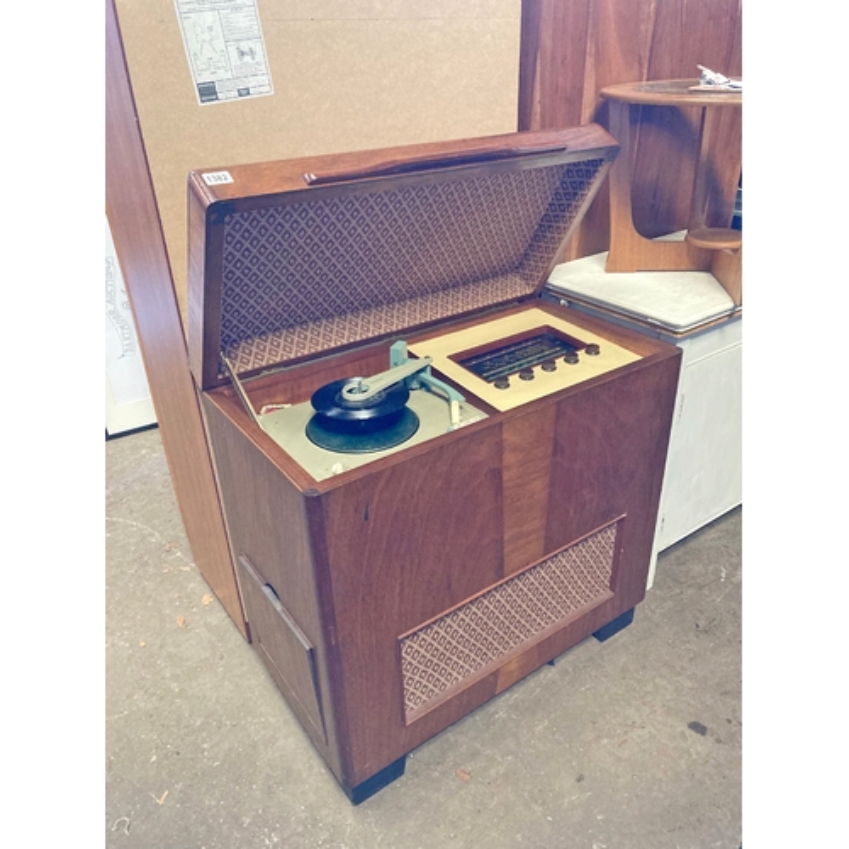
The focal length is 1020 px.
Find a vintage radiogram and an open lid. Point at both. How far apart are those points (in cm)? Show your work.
Vintage radiogram: pixel (418, 427), depth: about 168.0 cm
Open lid: pixel (376, 240), depth: about 175.8 cm
Offset in the image plane: about 33.1 cm
Depth offset = 175.8 - 168.0 = 7.8 cm
Straight-line distance = sqrt(offset in the image plane^2 + depth offset^2) = sqrt(33.1^2 + 7.8^2) = 34.0 cm
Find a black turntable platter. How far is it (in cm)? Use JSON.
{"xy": [360, 418], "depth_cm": 161.9}
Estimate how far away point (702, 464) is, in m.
2.195
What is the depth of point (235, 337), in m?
1.744
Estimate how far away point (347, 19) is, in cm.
168.9
